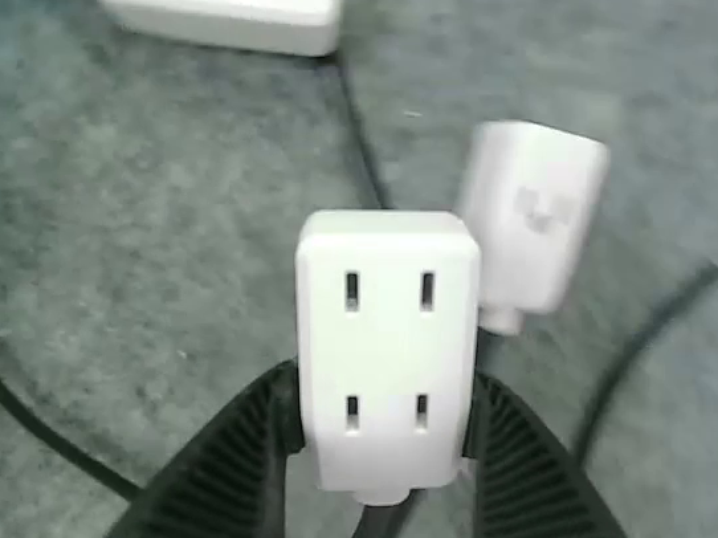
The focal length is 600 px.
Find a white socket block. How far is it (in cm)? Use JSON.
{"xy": [386, 278], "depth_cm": 10.6}
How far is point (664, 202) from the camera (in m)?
0.209
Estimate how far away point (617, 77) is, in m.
0.198
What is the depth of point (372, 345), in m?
0.111
